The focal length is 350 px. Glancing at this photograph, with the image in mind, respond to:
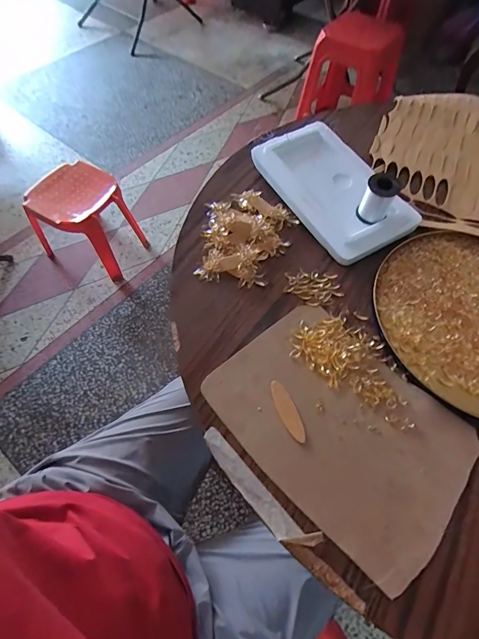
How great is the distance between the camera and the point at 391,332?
1.447ft

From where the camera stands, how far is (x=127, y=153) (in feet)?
6.025

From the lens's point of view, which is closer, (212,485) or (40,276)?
(212,485)

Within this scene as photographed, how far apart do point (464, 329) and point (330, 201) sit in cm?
26.2

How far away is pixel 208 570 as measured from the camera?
0.467 m

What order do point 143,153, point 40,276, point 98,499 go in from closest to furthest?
point 98,499 < point 40,276 < point 143,153

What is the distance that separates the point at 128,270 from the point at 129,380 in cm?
47.2

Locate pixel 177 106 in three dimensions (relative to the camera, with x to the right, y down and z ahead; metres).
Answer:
(-0.334, -1.156, 1.922)

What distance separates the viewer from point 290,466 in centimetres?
36.6

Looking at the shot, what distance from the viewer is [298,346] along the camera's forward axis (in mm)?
431

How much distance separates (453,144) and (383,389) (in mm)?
501

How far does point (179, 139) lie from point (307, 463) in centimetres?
190.7

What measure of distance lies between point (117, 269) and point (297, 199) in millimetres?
1013

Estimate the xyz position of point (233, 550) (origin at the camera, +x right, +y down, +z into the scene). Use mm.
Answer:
(-8, 321, 494)

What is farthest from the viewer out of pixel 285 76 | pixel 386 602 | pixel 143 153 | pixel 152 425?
pixel 285 76

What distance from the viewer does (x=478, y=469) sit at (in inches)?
14.40

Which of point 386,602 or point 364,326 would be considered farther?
point 364,326

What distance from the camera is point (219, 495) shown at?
3.324 ft

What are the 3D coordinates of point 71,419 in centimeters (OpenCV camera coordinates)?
(-53.2, 31.5, 112.5)

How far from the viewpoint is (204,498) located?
1.010 meters

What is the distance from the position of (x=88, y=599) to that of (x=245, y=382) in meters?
0.241

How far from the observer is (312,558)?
330 mm

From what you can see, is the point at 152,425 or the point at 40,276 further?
the point at 40,276
